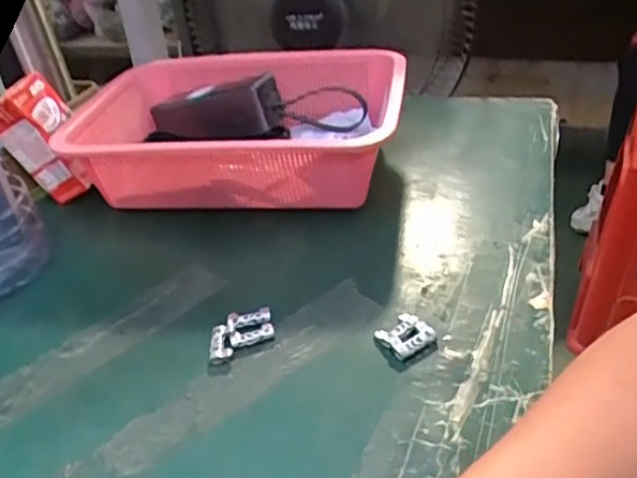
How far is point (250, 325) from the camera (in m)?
0.428
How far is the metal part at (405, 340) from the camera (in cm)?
40.7
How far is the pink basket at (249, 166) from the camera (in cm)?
60.1
